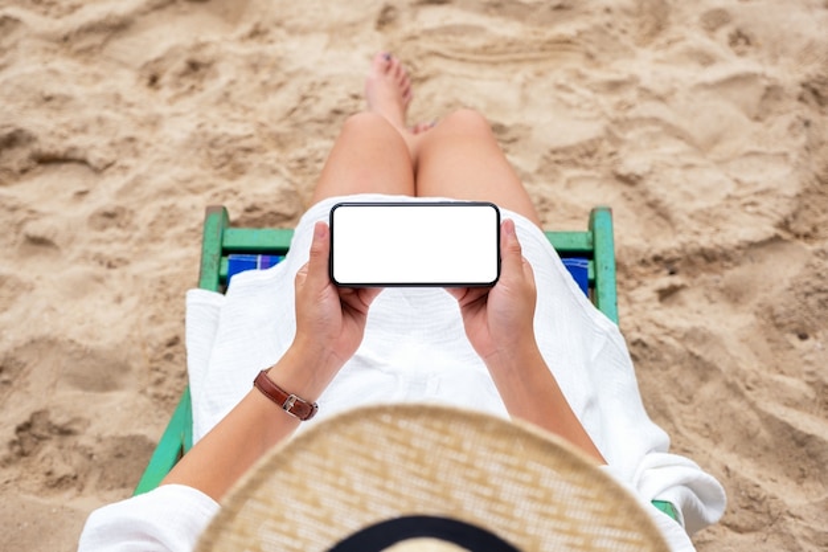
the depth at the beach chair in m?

roughly 1.56 m

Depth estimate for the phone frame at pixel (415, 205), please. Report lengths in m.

roughly 1.17 m

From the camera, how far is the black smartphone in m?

roughly 1.16 m

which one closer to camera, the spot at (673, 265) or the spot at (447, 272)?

the spot at (447, 272)

